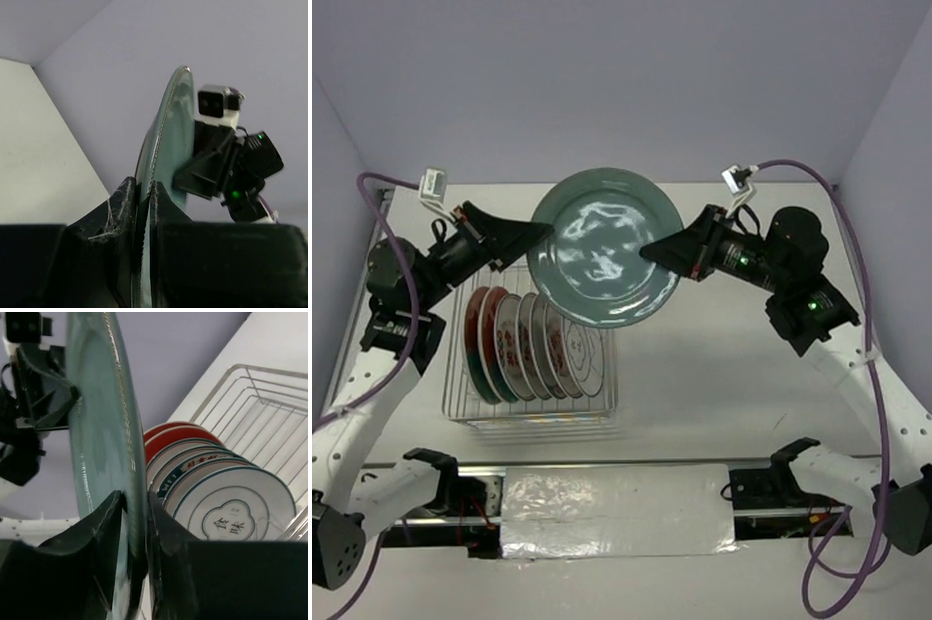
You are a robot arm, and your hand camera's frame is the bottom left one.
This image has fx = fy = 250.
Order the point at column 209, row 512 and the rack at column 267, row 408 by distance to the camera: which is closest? the point at column 209, row 512
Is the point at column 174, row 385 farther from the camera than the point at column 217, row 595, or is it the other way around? the point at column 174, row 385
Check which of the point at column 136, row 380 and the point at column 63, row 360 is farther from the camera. the point at column 136, row 380
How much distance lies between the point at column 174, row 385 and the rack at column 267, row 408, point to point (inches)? 13.8 inches
